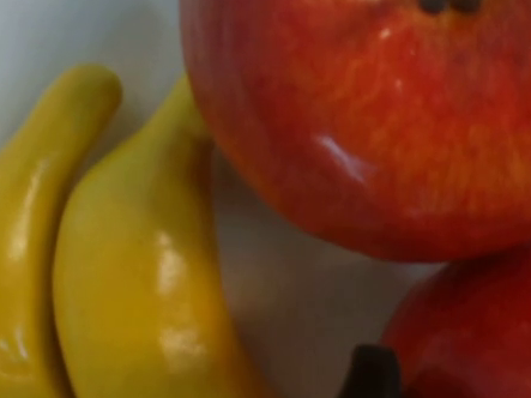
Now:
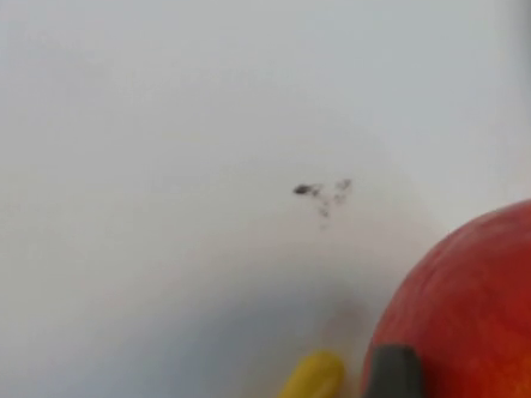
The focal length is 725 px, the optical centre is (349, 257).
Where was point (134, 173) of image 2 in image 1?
out of view
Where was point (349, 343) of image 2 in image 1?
[160, 51]
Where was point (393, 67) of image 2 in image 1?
out of view
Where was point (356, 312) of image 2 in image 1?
[170, 9]
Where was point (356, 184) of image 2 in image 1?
out of view
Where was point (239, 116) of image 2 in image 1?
out of view
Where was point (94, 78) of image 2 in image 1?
out of view
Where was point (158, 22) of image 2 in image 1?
out of view
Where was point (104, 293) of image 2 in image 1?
out of view
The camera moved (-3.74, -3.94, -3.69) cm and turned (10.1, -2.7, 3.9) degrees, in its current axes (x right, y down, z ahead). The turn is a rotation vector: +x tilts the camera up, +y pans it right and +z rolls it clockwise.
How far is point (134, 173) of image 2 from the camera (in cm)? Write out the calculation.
In image 1: out of view, so can't triangulate
Depth by eye: about 21.1 cm
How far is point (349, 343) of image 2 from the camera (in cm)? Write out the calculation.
In image 1: (160, 51)
Lens distortion: small
With the camera's turn undone = (160, 51) rotated by (-10.1, 2.7, -3.9) degrees = (193, 197)
Shift in x = 193 - 349 = -156 px
Pixels from centre = 193 - 349 = -156 px
Depth = (focal length * move right - pixels from centre * move ahead) / shift = (725 * (-3.74) - (-156) * (-3.69)) / (-156) = (-2711.5 - 575.64) / (-156) = -3287.14 / (-156) = 21.1 cm
